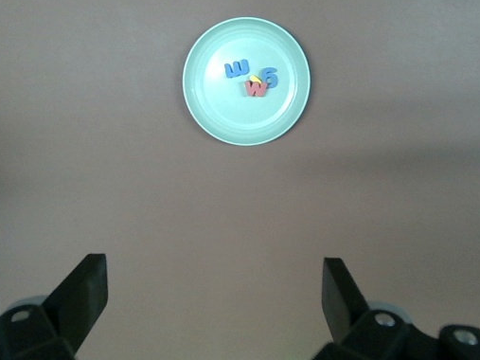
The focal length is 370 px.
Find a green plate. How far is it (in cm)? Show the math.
Pixel: (247, 68)
Edge pixels: (246, 17), (246, 145)
Size in pixels = 145 - 17 = 128 px
Physical size ≈ 20.0 cm
Distance from the camera = focal length × physical size / size in pixels = 370 × 20.0 / 128 = 57.8 cm
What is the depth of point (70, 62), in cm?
61.6
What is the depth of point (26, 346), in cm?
8.9
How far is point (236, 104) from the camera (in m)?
0.600
